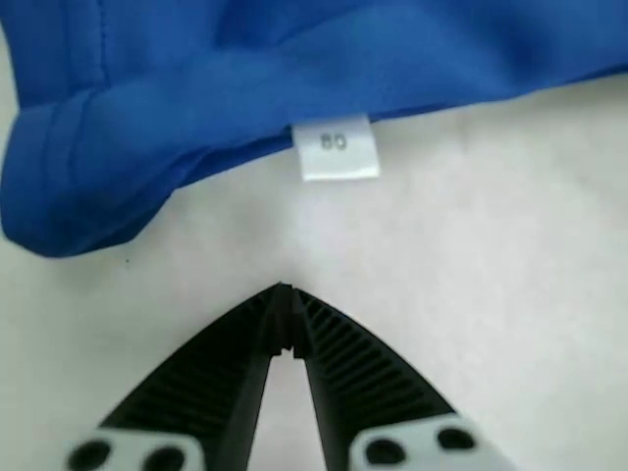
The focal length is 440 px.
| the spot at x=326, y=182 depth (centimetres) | 11.5 |
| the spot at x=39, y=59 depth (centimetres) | 10.5 |
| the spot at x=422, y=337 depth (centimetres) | 12.4 |
